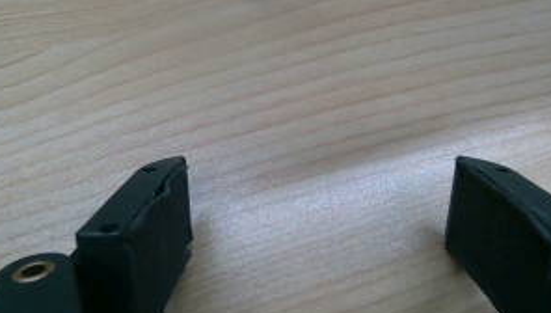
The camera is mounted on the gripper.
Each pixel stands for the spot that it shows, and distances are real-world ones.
[INFO] line length pixel (356,194) to pixel (155,181): 6 centimetres.
[INFO] real distance pixel (414,269) to pixel (283,79): 7 centimetres.
[INFO] pixel (295,73) depth (from camera): 13 centimetres.
[INFO] range to pixel (414,269): 10 centimetres.
[INFO] pixel (356,194) or pixel (283,79) farther away: Pixel (283,79).
[INFO] pixel (302,73) rearward offset from pixel (293,300): 4 centimetres.
[INFO] pixel (155,181) depth from viewpoint: 8 centimetres.
